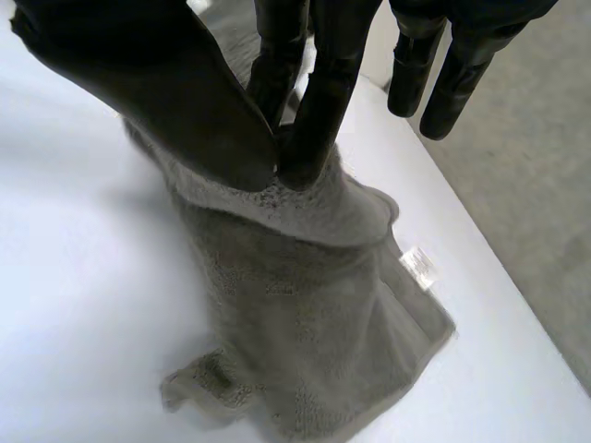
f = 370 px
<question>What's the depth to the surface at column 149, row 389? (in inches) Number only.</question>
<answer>11.0</answer>
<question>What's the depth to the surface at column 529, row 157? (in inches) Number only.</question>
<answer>25.9</answer>
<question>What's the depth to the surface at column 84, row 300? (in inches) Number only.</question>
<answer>11.8</answer>
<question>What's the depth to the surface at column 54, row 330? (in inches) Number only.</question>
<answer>10.9</answer>
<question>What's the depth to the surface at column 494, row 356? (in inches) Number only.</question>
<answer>19.0</answer>
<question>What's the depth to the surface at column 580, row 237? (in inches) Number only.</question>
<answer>22.6</answer>
